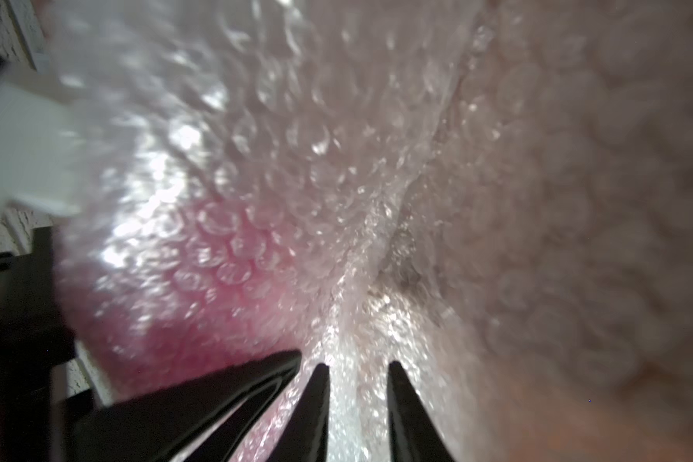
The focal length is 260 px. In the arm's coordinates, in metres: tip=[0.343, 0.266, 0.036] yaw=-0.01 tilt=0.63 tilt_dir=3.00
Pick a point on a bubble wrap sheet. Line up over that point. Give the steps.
Bubble wrap sheet: at (447, 186)
Where the gripper would land: (397, 334)
Gap right in the image ≈ 0.013 m
Gap up in the image ≈ 0.063 m
Image right, in the arm's axes = (cos(yaw), sin(yaw)) = (cos(-0.01), sin(-0.01)) = (1.000, -0.010)
Image up, in the arm's axes = (-sin(yaw), cos(yaw)) = (0.010, 1.000)
Move = gap right * image right + gap up * image up = 0.013 * (1.000, -0.010) + 0.063 * (0.010, 1.000) = (0.014, 0.063) m
Target = tip + move = (0.343, 0.266) + (0.014, 0.063) = (0.357, 0.329) m
Distance to move = sqrt(0.014^2 + 0.063^2) = 0.065 m
Already lined up (within 0.02 m)? 0.065 >= 0.02, so no
